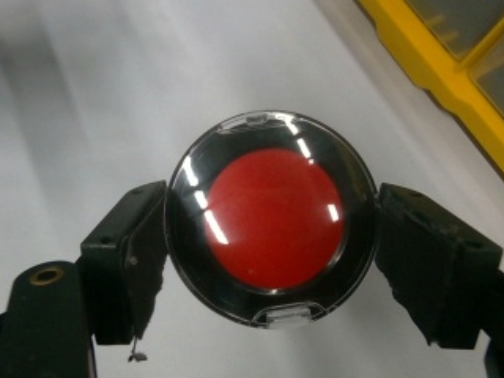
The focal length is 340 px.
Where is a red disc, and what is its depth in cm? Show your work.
Position in the image: (273, 219)
Opposite edges: (224, 169), (323, 268)
Span in pixels = sqrt((323 - 224)^2 + (268 - 169)^2) = 140 px
True span ≈ 3.4 cm
Distance = focal length * true span / span in pixels = 340 * 3.4 / 140 = 8.3 cm
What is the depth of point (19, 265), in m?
0.216
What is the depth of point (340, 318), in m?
0.199
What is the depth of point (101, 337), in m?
0.065
